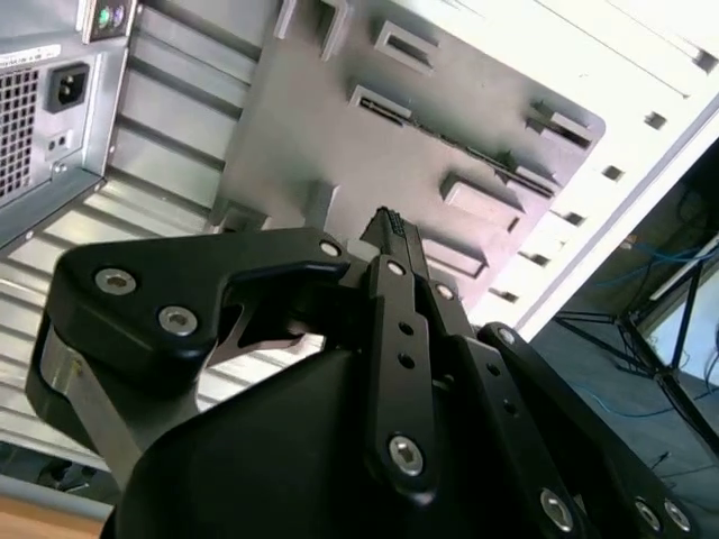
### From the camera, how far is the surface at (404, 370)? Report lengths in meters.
Roughly 0.084 meters from the viewpoint.

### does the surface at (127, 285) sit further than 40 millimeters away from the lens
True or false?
True

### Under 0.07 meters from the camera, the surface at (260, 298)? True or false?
False

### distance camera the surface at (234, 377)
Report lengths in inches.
16.7 inches.

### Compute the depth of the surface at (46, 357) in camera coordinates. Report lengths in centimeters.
I'd say 8.2 centimeters.

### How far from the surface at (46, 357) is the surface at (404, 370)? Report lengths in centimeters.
Approximately 6.7 centimeters.

